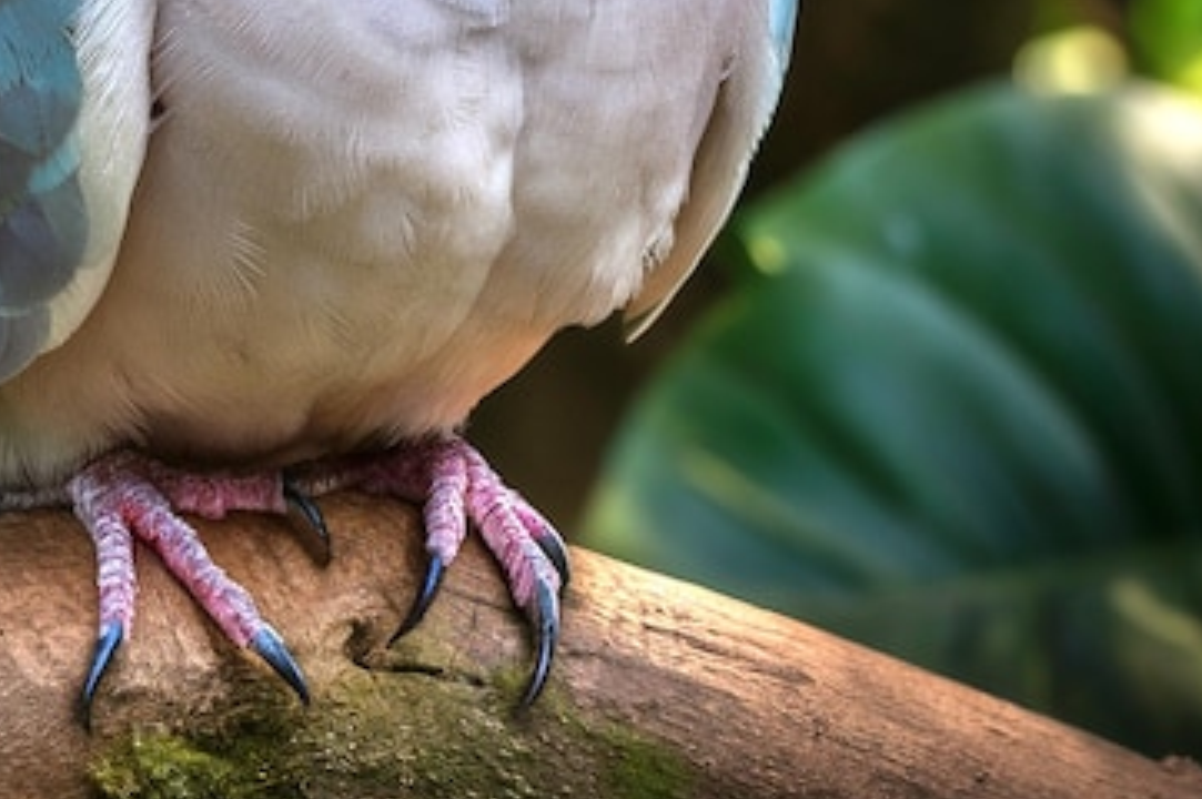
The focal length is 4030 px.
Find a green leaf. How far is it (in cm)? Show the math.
Location: (977, 411)
Endpoints: (910, 657), (1063, 98)
Apparent span = √((1063 - 910)² + (657 - 98)²) = 580 px
True span ≈ 11.6 cm
Distance from the camera = focal length · true span / apparent span = 4030 · 11.6 / 580 = 80.6 cm
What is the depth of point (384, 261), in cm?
53.1
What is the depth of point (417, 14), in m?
0.523
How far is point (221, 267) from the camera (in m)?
0.534
